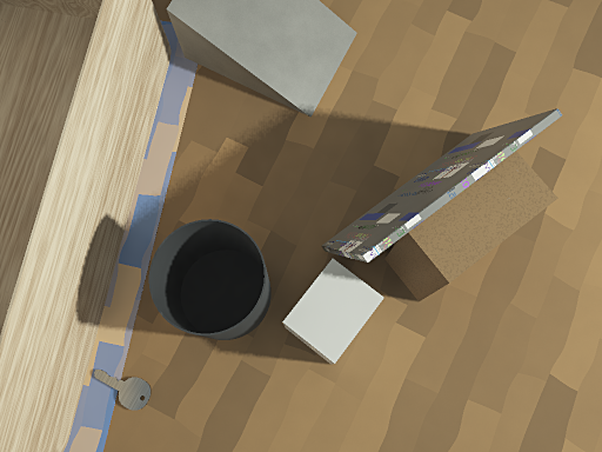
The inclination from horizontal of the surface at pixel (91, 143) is 90 degrees.
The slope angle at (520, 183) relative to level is 0 degrees.
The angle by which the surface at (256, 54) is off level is 30 degrees.
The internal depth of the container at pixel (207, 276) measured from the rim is 9.4 cm.
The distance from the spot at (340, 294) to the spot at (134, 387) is 18.7 cm.
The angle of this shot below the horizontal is 76 degrees.
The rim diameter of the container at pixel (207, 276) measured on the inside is 7.9 cm.
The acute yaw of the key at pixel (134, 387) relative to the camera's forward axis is 61 degrees.
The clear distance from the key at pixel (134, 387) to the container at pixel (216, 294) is 5.7 cm.
